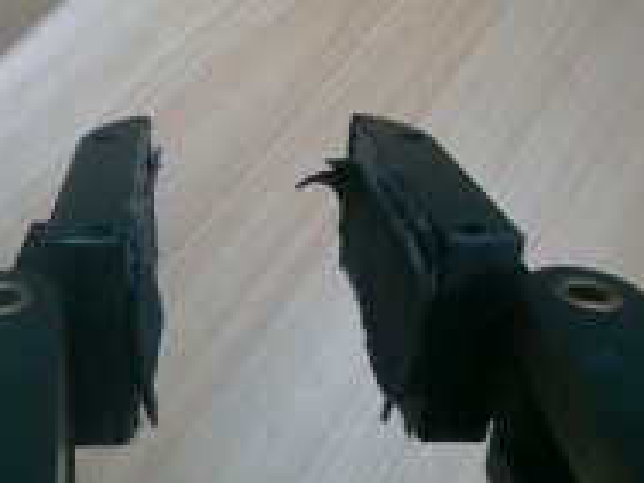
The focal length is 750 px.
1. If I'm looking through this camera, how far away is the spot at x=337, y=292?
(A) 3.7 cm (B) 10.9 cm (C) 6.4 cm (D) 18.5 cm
(D) 18.5 cm
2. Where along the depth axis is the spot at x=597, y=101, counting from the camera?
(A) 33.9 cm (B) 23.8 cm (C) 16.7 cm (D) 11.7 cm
(B) 23.8 cm
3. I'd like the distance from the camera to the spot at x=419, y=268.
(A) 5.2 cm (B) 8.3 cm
(B) 8.3 cm
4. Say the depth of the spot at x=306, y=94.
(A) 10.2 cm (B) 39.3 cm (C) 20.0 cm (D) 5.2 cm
(C) 20.0 cm
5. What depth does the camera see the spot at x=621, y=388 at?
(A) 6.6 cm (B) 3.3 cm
(A) 6.6 cm
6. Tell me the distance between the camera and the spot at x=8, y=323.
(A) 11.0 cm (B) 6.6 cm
(B) 6.6 cm
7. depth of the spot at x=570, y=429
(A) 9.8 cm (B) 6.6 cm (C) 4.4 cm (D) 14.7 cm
(B) 6.6 cm
